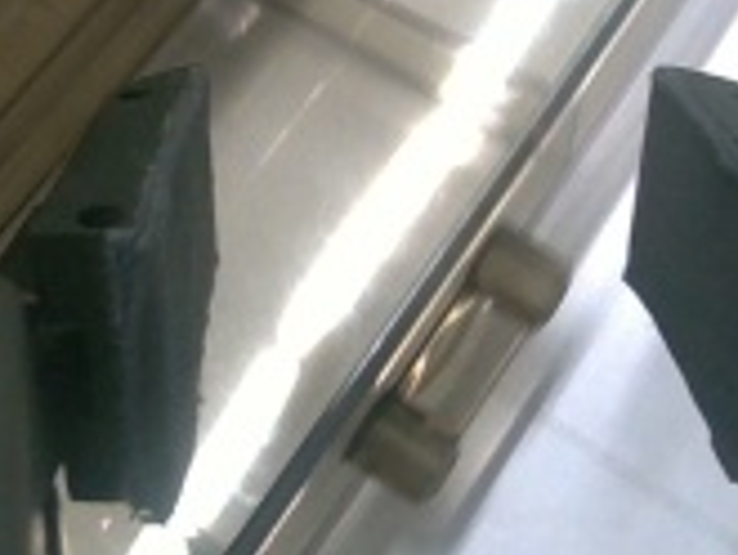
From where this photo was taken, how far away is the spot at pixel (606, 176)? [inches] Answer in JSON.
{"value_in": 5.5}

From where this photo was taken, how far away is the drawer handle at pixel (449, 360)? [inches] Answer in JSON.
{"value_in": 4.6}

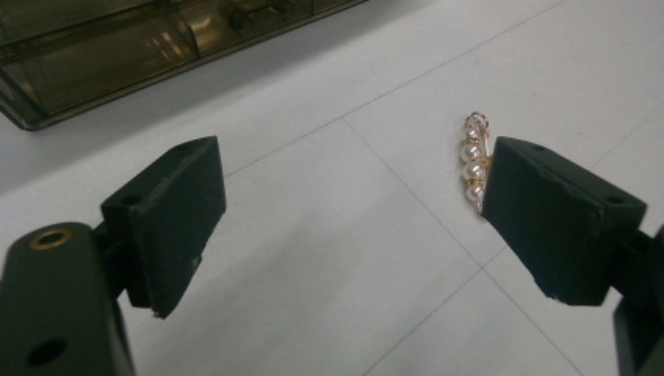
From where this photo was taken, how far away is the spot at pixel (439, 279)? [inches] Answer in JSON.
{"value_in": 5.1}

From where this photo was taken, how far away is the pearl clip at pixel (475, 168)? [inches] Answer in JSON.
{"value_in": 5.9}

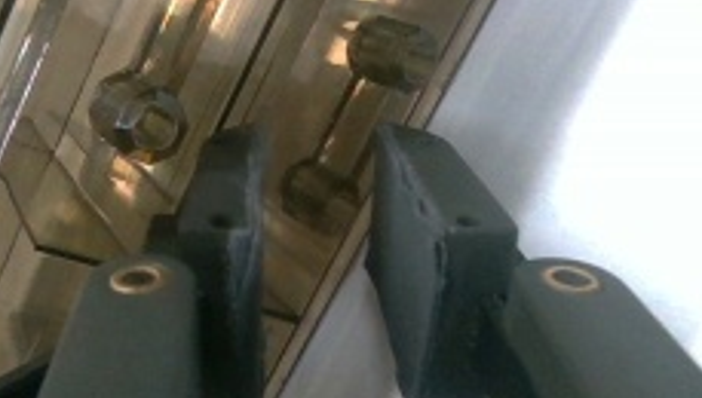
From where this photo was taken, how far away is the drawer knob at pixel (357, 108)? [inches] Answer in JSON.
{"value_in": 4.2}

From where this photo was taken, how far away is the spot at pixel (430, 26)? [inches] Answer in JSON.
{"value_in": 4.4}

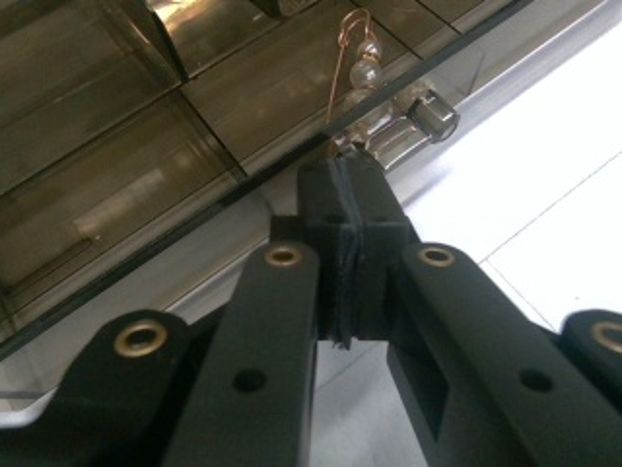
From where this photo was taken, how far away is the spot at pixel (393, 226)? [inches] Answer in JSON.
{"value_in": 3.1}

From where this photo was taken, how far away is the spot at pixel (576, 218)? [inches] Answer in JSON.
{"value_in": 4.5}

